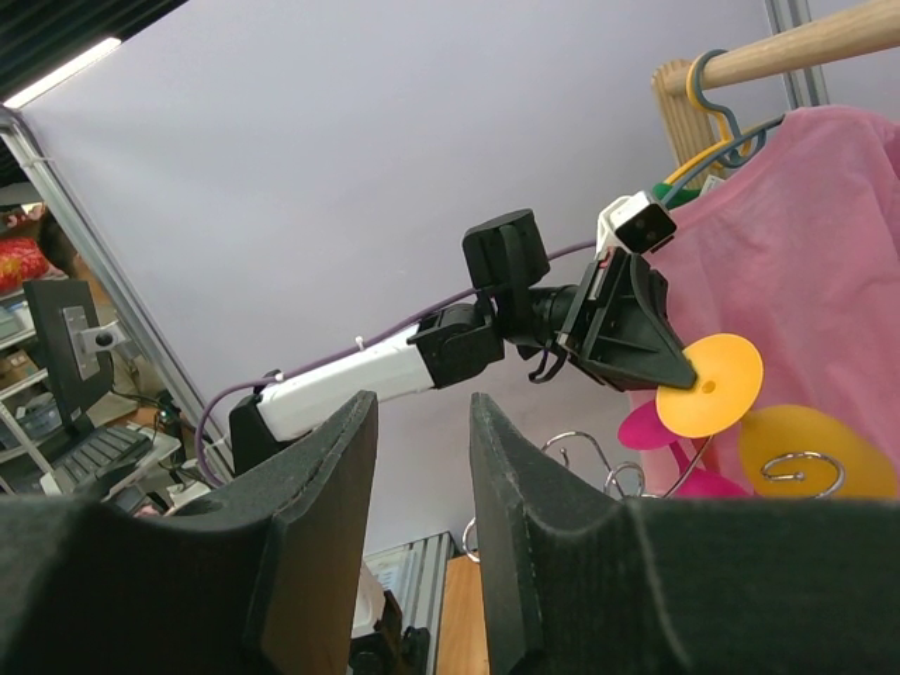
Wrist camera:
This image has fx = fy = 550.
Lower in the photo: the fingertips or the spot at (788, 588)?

The spot at (788, 588).

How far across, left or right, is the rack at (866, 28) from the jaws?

Right by 243 mm.

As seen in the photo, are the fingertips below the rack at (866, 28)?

Yes.

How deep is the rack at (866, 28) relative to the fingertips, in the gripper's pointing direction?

247 mm.

